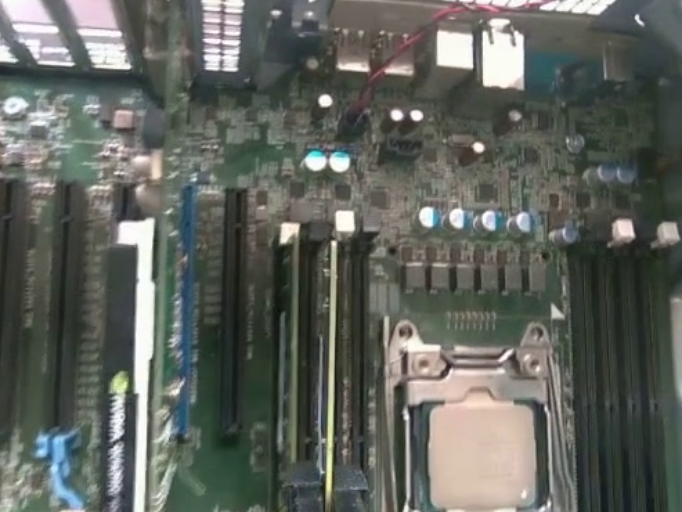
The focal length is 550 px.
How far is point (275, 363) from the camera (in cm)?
20.8
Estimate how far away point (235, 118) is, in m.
0.217
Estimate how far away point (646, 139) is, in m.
0.241
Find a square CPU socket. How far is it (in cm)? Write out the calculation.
Position in the image: (482, 437)
Endpoints: (482, 393), (482, 509)
Size in the image = 509 - 393 = 116 px
Actual size: about 4.4 cm
Distance = focal length * actual size / size in the image = 550 * 4.4 / 116 = 20.9 cm
